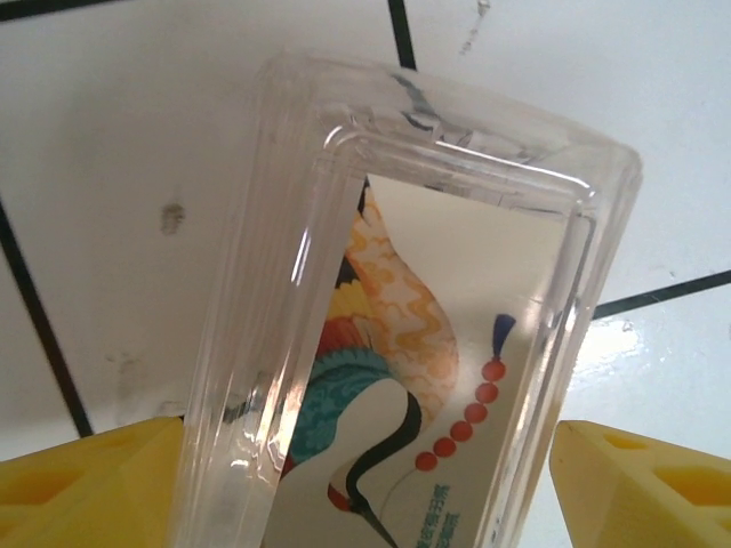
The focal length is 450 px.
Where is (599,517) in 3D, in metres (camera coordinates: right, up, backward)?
(0.040, -0.041, -0.076)

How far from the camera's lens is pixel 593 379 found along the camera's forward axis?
129mm

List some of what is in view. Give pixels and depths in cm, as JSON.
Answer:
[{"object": "square bottle", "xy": [434, 331], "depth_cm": 8.8}]

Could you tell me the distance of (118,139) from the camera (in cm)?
10.1

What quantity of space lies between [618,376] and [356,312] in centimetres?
8.9

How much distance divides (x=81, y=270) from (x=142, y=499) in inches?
2.24

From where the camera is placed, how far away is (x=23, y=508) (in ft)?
0.20

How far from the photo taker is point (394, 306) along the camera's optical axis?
0.285ft

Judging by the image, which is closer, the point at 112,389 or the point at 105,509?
the point at 105,509

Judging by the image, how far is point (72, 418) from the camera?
11.3 cm

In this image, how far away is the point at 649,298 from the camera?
126mm

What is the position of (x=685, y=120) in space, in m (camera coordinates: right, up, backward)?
(0.084, 0.041, -0.117)

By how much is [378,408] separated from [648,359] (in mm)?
90

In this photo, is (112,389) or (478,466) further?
(112,389)

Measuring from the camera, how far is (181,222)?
0.349 feet

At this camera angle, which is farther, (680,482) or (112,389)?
(112,389)

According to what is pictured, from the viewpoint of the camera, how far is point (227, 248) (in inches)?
4.22

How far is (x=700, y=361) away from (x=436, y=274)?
0.325 ft
